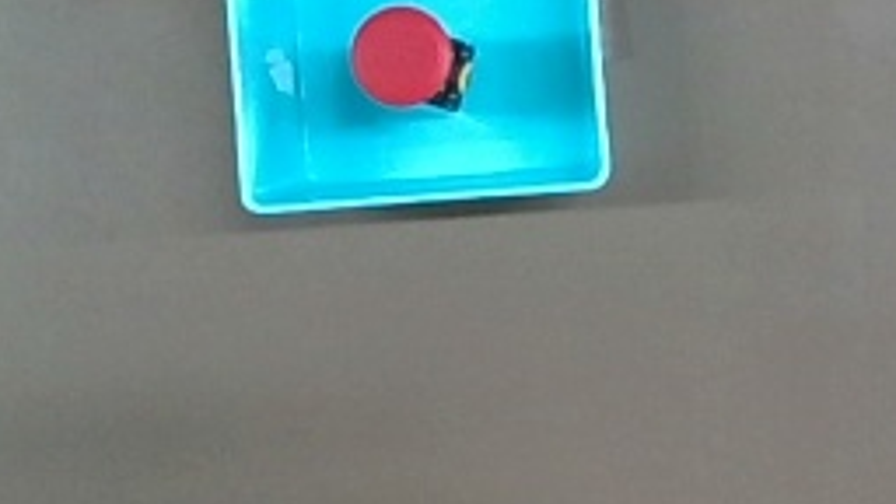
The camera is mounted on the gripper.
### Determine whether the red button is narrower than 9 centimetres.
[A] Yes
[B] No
[A]

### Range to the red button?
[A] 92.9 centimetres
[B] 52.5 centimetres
[B]

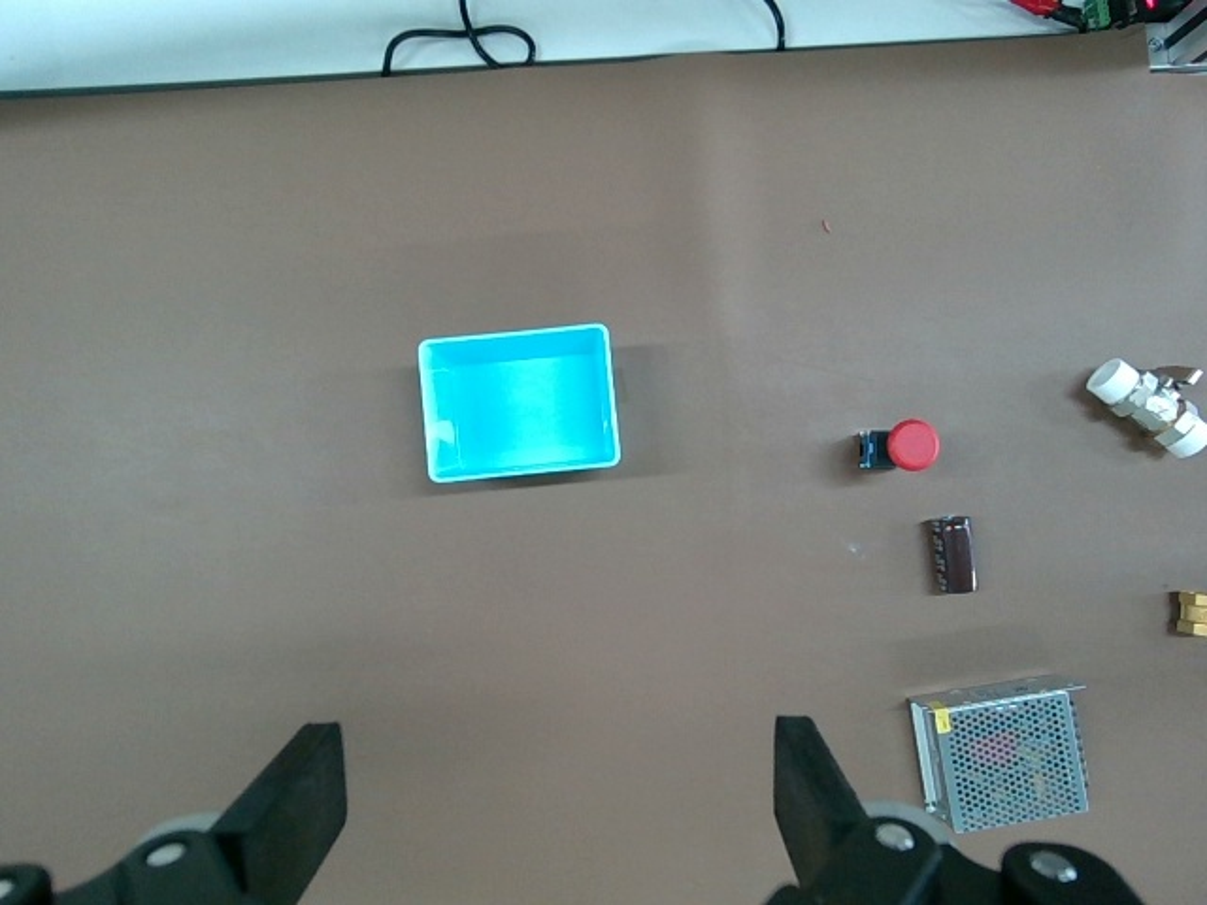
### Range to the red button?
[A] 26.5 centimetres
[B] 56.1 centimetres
[B]

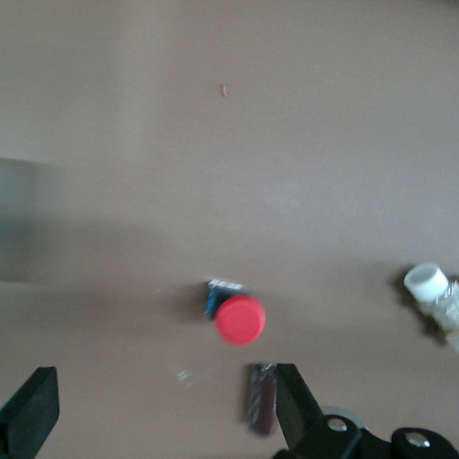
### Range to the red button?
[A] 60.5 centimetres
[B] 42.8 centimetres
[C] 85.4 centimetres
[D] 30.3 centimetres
[D]

